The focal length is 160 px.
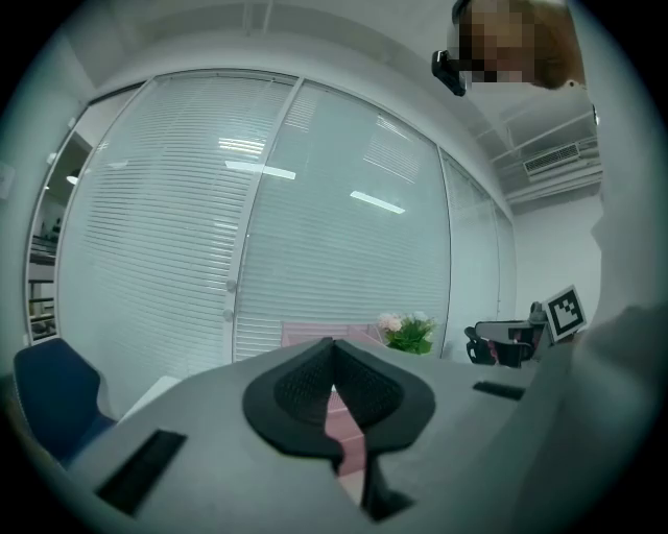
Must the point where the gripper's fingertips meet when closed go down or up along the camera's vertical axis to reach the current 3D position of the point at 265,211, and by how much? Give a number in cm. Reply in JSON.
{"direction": "up", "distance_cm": 24.4}

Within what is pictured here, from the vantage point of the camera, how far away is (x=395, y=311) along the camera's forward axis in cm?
66.0

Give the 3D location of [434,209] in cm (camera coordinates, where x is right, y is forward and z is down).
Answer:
(61.8, 83.5, -34.6)

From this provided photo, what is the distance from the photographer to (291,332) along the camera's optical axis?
46.7 cm

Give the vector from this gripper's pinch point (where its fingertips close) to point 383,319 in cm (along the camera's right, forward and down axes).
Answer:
(17.3, 42.8, 14.3)

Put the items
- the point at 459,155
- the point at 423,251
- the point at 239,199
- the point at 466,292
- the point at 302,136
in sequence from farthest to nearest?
the point at 459,155 > the point at 466,292 > the point at 423,251 > the point at 302,136 > the point at 239,199

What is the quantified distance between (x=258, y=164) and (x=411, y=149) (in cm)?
94.5

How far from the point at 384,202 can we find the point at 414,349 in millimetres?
631

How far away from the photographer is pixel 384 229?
67.6 cm

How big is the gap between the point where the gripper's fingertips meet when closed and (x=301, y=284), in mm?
441

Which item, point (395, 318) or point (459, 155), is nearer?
point (395, 318)

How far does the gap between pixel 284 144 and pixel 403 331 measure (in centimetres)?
87.9

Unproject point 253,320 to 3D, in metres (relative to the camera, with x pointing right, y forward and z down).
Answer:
(-0.264, 0.469, 0.182)

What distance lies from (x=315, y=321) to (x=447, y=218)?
1017 millimetres

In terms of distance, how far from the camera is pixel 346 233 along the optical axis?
60.8 cm

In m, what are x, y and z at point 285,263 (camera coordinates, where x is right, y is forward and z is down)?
(-0.163, 0.522, -0.007)

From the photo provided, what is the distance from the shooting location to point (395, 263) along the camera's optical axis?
0.681 meters

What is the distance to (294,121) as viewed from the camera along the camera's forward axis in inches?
22.55

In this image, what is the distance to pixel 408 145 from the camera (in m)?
0.832

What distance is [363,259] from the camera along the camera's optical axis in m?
0.625

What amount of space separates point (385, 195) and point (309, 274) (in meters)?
0.523

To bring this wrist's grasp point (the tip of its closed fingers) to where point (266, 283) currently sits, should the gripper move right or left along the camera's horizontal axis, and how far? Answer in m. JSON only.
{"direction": "left", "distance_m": 0.229}

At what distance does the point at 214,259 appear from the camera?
0.446 m

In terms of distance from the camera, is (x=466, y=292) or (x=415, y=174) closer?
(x=415, y=174)

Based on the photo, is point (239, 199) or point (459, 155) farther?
point (459, 155)

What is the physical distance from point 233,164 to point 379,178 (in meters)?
0.647

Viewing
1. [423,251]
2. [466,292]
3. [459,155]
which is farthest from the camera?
[459,155]
